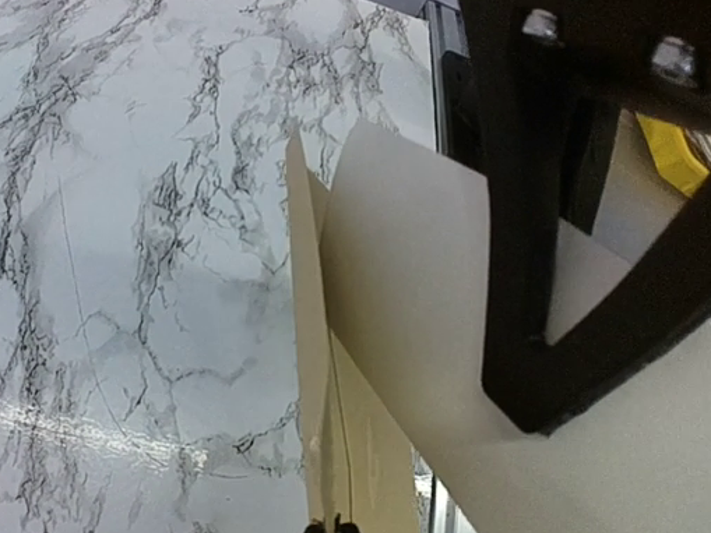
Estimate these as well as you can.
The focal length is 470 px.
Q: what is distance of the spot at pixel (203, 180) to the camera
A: The camera is 32.5 cm from the spot at pixel (203, 180).
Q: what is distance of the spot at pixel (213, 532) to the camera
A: The camera is 23.4 cm from the spot at pixel (213, 532).
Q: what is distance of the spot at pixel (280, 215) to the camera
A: The camera is 33.5 cm from the spot at pixel (280, 215).
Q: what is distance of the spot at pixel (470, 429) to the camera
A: The camera is 9.3 cm from the spot at pixel (470, 429).
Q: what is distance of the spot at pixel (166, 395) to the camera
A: The camera is 25.8 cm from the spot at pixel (166, 395).
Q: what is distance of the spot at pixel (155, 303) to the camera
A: The camera is 27.8 cm from the spot at pixel (155, 303).
